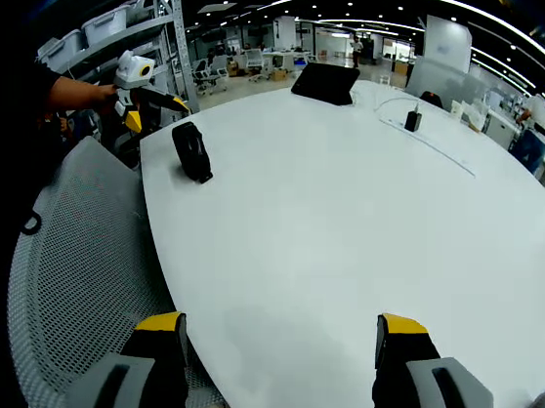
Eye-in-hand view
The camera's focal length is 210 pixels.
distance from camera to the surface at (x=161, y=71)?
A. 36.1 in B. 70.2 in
A
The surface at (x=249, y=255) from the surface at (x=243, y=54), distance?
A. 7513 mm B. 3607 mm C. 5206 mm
C
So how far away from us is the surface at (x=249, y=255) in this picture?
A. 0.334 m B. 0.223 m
B
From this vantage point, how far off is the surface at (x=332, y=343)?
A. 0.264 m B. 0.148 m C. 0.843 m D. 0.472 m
B
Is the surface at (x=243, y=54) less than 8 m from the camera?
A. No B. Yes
B
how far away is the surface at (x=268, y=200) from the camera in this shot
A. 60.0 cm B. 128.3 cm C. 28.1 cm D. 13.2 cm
C
